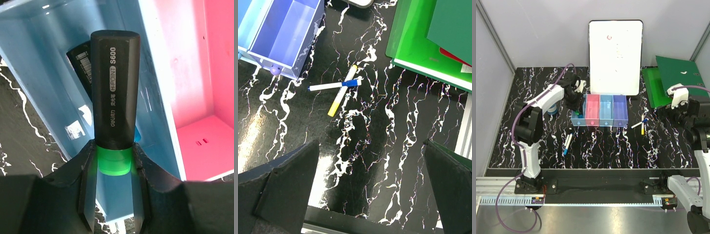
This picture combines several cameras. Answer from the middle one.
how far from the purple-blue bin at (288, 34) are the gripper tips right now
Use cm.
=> 36.7
